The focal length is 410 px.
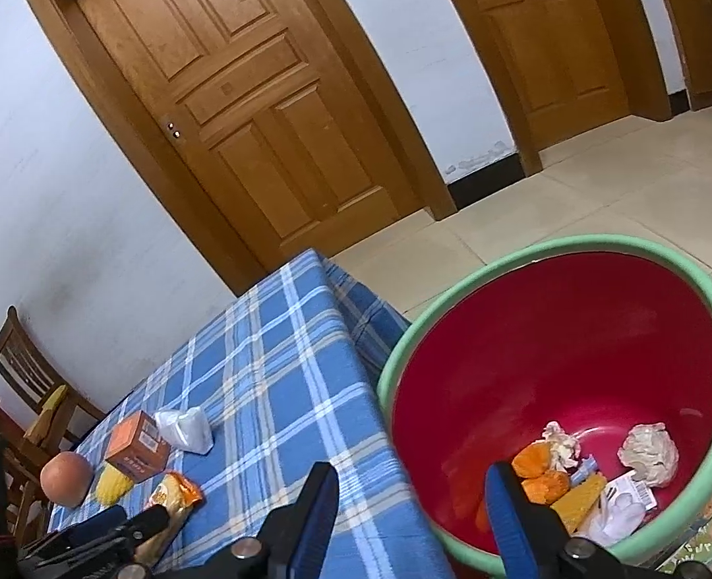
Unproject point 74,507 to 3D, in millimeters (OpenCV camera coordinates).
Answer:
(-378, 247, 371)

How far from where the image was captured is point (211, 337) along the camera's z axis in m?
0.462

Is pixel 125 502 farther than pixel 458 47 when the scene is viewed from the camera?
No

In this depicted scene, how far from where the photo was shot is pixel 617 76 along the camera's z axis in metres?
1.605

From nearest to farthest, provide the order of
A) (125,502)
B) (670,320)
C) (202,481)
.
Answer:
(670,320), (202,481), (125,502)

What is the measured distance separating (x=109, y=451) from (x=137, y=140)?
1403 mm

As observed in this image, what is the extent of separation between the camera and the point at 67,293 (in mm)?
1525

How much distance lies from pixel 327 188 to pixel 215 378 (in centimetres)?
149.7

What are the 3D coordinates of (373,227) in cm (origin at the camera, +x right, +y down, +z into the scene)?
(7.7, -29.2, 188.0)

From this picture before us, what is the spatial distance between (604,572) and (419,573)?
113 millimetres

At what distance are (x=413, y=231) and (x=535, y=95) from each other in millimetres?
915

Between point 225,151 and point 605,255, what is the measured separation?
1.678m

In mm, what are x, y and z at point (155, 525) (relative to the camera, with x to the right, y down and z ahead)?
(-142, 148, 215)

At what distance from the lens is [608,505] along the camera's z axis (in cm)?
28.5

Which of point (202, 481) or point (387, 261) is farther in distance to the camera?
point (387, 261)

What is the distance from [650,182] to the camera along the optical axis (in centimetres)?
117.2

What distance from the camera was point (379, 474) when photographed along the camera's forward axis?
195 millimetres

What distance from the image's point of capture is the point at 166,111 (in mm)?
1507

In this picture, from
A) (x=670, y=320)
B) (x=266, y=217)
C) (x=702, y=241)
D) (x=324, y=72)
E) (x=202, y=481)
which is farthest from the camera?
(x=266, y=217)

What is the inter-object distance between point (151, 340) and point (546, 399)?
1783 millimetres

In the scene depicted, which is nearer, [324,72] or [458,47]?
[458,47]

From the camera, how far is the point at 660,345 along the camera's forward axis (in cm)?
25.8

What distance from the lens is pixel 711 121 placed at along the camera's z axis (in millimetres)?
1315
